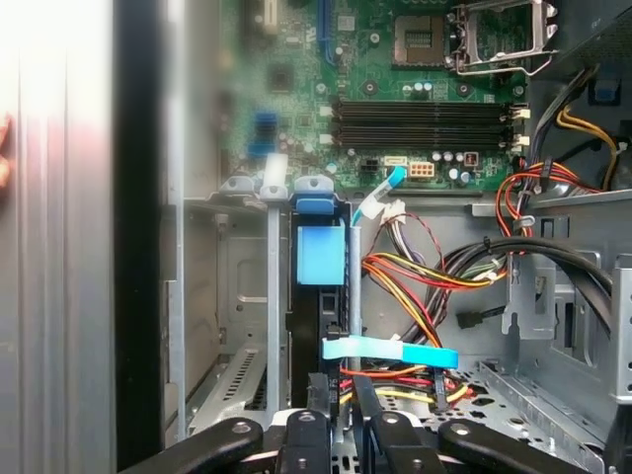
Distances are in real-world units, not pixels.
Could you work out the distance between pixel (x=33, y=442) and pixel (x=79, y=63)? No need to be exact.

About 334 mm

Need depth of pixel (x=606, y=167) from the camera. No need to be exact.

About 322 mm

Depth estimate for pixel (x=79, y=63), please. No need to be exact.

About 332 mm

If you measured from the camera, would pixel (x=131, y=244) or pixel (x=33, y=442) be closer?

Pixel (x=131, y=244)

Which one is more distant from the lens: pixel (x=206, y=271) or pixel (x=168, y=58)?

Pixel (x=206, y=271)

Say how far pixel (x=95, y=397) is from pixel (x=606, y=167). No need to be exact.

About 481 mm

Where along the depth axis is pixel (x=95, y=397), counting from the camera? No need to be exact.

About 341 mm

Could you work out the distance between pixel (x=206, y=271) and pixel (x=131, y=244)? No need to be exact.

About 141 mm

